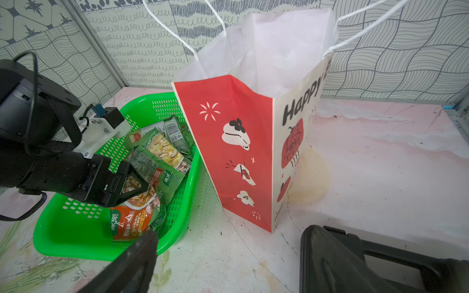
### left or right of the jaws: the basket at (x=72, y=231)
left

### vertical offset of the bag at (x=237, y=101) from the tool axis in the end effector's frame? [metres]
0.052 m up

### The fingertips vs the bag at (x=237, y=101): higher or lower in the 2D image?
lower

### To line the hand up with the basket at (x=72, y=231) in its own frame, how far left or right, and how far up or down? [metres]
0.282 m to the left and 0.169 m down

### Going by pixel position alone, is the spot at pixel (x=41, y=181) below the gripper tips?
no

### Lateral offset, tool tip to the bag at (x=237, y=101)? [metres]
0.003 m to the right

